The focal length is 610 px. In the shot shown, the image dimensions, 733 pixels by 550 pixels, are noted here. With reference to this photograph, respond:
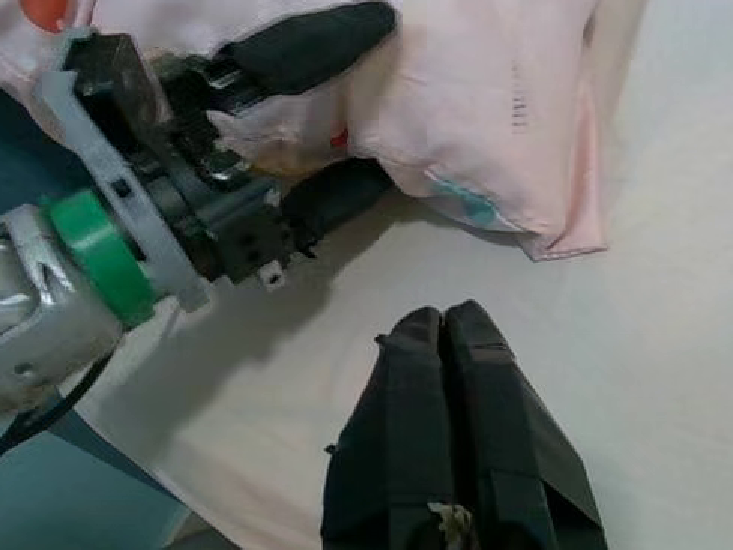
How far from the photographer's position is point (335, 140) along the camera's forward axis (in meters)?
0.246

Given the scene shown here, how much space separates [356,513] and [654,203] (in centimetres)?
20.2

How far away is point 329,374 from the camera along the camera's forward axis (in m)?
0.267

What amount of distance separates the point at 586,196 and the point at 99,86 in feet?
0.559

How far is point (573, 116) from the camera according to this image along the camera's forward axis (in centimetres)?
23.3

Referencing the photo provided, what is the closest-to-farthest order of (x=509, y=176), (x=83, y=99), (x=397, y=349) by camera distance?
(x=397, y=349) < (x=83, y=99) < (x=509, y=176)

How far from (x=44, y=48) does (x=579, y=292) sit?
253 mm

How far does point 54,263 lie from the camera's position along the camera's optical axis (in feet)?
0.590

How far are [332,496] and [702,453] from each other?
0.168m

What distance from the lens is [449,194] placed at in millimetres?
240

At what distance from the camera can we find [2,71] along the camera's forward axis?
0.275 m

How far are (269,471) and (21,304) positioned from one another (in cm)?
13.0

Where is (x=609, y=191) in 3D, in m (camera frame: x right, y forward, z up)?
(0.094, 0.234, 0.032)

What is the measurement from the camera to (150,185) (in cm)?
18.5

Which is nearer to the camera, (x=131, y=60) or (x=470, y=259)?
(x=131, y=60)

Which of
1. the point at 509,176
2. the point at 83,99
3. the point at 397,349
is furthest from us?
the point at 509,176

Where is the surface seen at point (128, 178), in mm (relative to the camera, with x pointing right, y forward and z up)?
(-71, 183, 29)

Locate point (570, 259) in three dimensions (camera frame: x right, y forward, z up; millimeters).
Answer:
(79, 236, 6)

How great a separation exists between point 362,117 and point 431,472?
0.611 ft

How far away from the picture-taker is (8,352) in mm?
177

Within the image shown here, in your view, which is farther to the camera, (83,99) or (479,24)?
(479,24)

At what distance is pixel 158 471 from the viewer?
11.60 inches

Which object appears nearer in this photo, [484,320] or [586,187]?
[484,320]
